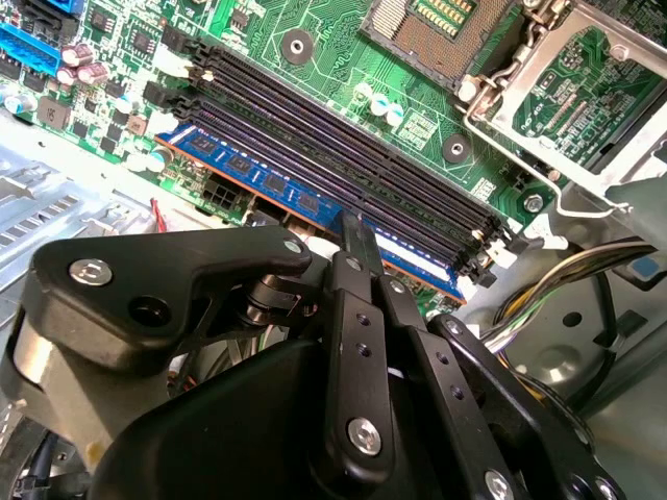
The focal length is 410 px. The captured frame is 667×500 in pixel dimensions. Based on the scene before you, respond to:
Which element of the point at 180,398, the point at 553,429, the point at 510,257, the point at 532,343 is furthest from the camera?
the point at 532,343

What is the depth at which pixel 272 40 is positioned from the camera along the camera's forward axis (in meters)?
0.153

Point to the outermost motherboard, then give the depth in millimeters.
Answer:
[344,61], 156 millimeters

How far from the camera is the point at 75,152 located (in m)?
0.188

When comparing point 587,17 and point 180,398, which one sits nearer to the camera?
point 180,398

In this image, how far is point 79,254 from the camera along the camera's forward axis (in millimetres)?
70

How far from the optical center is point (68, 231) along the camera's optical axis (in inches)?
6.41

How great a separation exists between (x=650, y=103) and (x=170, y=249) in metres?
0.186

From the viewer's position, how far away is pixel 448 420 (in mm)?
75

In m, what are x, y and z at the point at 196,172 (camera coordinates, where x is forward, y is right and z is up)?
(0.180, -0.059, 0.034)

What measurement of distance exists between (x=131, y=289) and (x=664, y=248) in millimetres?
171

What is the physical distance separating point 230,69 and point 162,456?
139mm

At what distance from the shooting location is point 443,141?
17.0 centimetres

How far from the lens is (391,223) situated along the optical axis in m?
0.182

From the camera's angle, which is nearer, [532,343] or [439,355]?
[439,355]

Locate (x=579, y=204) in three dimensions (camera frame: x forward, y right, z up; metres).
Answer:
(0.175, 0.106, 0.019)

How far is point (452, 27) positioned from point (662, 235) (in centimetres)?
10.5

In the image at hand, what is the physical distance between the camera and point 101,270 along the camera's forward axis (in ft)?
0.228
